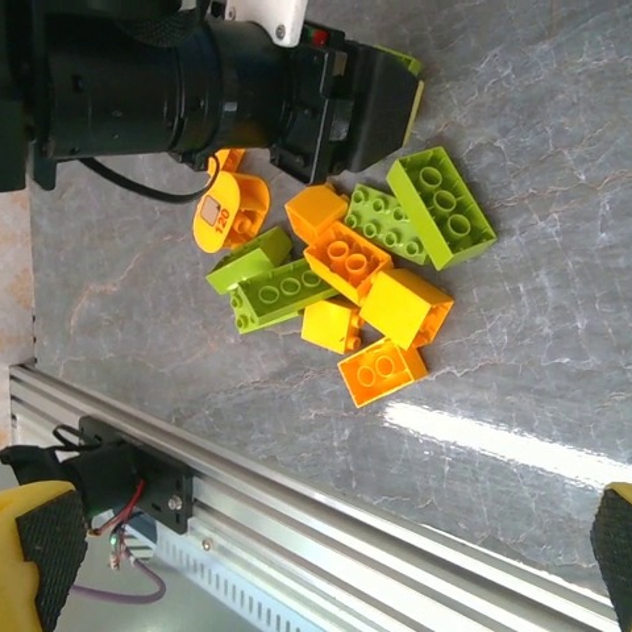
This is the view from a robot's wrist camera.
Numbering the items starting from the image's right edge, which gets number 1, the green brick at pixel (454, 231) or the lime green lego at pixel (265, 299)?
the green brick
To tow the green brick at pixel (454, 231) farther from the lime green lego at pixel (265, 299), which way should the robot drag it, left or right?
right
